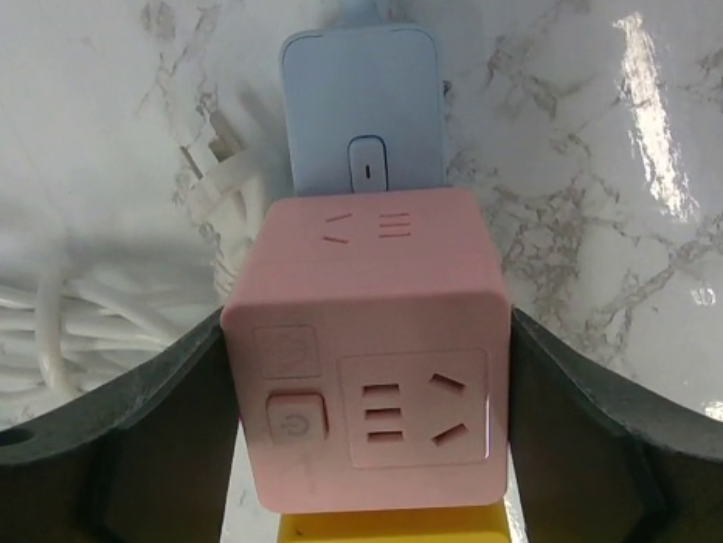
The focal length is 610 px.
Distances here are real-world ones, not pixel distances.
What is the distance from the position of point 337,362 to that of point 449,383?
2.4 cm

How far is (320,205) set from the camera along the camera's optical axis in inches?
6.25

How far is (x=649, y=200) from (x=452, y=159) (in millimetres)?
62

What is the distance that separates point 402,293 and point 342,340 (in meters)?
0.016

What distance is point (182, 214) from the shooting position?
0.761 feet

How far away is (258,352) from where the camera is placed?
0.419 ft

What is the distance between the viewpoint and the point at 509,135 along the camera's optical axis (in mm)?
186

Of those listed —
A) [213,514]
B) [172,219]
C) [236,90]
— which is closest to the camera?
[213,514]

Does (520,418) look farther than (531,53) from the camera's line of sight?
No

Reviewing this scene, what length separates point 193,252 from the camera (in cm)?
23.8

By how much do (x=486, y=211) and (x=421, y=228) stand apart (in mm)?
64

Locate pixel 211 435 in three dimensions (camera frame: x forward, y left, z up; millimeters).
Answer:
(114, 28, -30)

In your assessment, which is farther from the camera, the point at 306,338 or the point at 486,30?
the point at 486,30

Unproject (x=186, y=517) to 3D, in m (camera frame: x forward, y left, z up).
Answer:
(0.101, 0.028, -0.040)

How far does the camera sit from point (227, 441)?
0.415 ft

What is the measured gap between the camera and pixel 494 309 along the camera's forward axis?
0.120 metres

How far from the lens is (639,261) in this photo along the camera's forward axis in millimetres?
192

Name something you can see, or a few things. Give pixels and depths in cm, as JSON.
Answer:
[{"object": "pink socket cube", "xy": [370, 312], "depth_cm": 12.2}]
